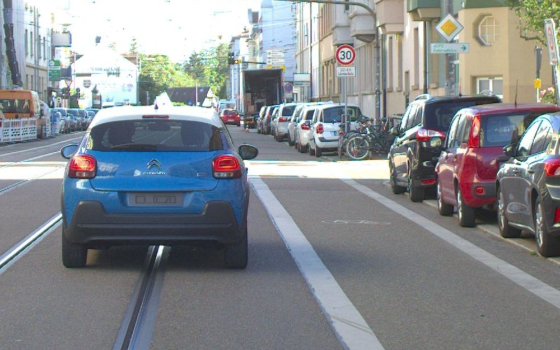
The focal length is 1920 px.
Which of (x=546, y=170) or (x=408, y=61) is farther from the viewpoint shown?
(x=408, y=61)

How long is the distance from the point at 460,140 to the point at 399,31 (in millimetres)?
53083

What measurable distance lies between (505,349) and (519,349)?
92mm

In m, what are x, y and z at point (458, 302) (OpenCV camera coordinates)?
(1.41, 1.00, 15.24)

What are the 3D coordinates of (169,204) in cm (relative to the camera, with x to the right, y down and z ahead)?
(-95, 25, 1643)

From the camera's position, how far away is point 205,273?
17.0 metres

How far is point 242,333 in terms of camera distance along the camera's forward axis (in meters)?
12.6

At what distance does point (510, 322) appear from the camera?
13.8 meters

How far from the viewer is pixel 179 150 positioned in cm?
1653

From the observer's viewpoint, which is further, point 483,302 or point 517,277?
point 517,277

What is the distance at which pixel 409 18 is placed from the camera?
69301 mm

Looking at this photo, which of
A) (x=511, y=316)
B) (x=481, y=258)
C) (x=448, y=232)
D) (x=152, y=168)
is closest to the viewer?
(x=511, y=316)

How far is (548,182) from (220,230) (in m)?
4.42

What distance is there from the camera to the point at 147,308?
46.2 feet

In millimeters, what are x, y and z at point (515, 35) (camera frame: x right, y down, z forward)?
(6430, -3802, 52550)

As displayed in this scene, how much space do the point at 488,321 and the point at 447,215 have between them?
489 inches

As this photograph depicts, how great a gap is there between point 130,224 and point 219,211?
0.77 metres

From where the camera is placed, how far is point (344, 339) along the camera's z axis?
1251cm

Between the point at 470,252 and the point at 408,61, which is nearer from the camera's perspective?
the point at 470,252

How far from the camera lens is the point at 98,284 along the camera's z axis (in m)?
15.8

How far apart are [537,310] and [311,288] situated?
1999mm

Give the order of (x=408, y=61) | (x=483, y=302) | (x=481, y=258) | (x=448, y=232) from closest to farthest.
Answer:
1. (x=483, y=302)
2. (x=481, y=258)
3. (x=448, y=232)
4. (x=408, y=61)

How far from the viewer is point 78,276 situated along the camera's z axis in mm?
16392
